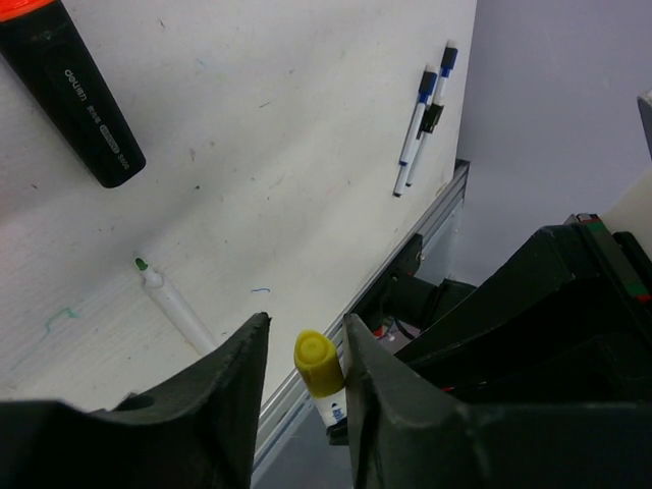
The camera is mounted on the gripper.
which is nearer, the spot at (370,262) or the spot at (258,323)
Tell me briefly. Looks like the spot at (258,323).
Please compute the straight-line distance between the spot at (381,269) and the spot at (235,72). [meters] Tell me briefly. ~0.345 metres
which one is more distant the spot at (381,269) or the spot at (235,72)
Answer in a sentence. The spot at (381,269) is further.
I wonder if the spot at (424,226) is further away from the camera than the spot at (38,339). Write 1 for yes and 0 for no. 1
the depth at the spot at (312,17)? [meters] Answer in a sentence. Its depth is about 0.267 metres.
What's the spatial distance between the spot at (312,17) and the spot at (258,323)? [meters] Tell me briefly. ~0.230 metres
